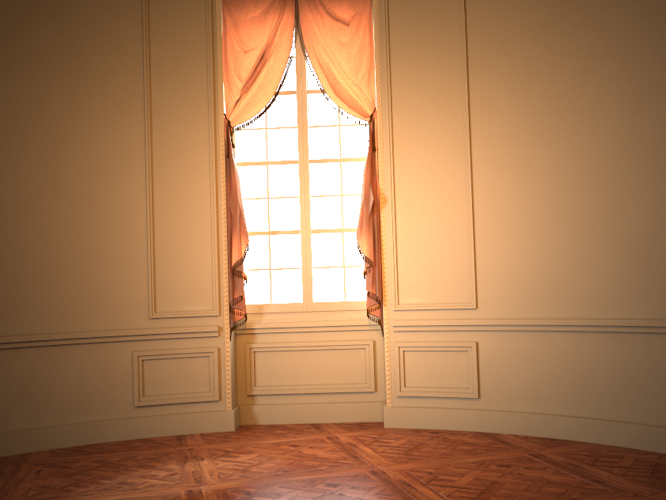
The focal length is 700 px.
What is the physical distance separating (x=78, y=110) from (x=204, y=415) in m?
2.69

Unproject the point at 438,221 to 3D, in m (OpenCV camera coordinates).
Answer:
(0.86, -0.24, 5.73)

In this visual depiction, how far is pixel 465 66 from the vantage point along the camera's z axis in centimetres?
565

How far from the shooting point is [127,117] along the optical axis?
230 inches

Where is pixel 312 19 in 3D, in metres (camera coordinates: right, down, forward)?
(-0.18, -1.99, 6.12)

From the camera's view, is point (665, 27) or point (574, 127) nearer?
point (665, 27)

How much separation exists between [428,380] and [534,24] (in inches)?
114

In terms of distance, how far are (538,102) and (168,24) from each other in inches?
123

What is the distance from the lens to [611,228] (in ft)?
16.2

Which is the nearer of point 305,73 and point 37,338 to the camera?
point 37,338

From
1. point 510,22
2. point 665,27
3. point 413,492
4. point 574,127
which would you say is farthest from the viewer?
point 510,22

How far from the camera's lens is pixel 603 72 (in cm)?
500

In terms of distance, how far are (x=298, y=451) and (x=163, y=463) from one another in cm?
94

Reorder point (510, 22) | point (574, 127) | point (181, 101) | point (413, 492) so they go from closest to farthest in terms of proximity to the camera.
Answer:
point (413, 492) → point (574, 127) → point (510, 22) → point (181, 101)

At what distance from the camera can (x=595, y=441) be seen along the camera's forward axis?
4.95m

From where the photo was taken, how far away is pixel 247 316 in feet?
20.3

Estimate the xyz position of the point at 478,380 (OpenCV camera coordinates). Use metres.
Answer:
(1.15, 1.03, 5.52)

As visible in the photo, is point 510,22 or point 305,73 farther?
point 305,73

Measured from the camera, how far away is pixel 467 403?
556 centimetres

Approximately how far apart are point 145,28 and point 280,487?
3921 millimetres

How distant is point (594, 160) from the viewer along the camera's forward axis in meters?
5.03

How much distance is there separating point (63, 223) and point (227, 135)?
1510 mm

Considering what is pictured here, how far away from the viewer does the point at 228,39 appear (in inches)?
240
